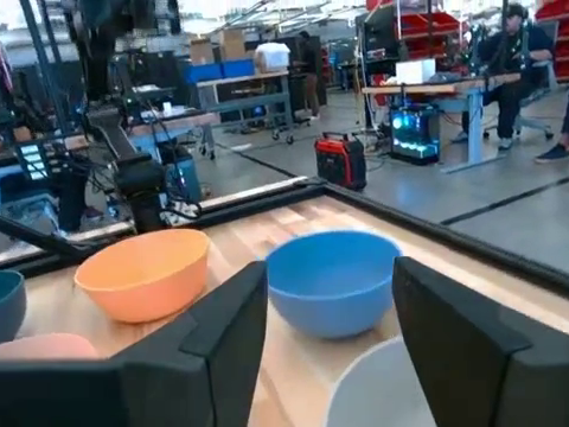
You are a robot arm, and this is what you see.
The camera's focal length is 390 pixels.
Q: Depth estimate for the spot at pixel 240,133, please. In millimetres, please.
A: 5472 mm
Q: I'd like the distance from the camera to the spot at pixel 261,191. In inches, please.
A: 33.9 in
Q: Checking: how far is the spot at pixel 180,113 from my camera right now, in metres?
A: 2.227 m
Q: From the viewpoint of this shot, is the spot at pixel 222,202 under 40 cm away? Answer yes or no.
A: no
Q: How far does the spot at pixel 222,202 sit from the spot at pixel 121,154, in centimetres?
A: 22.1 cm
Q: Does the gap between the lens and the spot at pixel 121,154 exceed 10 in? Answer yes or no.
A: yes
